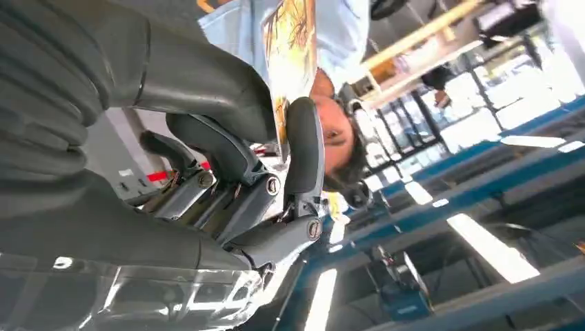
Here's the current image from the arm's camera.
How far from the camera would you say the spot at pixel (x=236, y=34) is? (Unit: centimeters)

roughly 77.3 cm

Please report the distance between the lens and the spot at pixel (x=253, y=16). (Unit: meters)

roughly 0.737 m

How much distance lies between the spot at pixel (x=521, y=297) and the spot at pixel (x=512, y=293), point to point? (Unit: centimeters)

roughly 5.8 cm

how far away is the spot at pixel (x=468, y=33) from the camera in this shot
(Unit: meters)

roughly 2.478 m

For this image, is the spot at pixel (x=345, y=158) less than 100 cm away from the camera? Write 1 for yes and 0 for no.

1

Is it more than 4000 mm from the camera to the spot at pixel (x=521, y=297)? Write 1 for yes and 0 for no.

0

